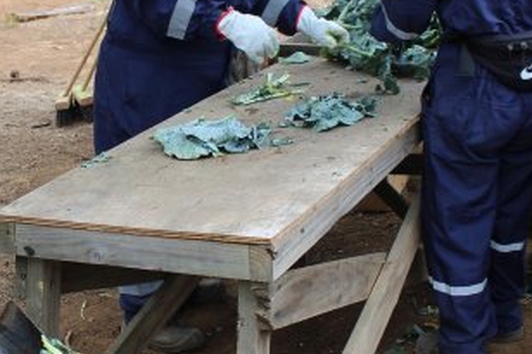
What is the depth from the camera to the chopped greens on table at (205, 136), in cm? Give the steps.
Edges: (157, 145), (271, 128)
Actual size across the line of sight ~ 36.6 cm
Size in pixels = sqrt((271 - 157)**2 + (145 - 128)**2) = 115 px
Focal length ~ 1160 px
Depth = focal length * actual size / size in pixels = 1160 * 36.6 / 115 = 369.2 cm
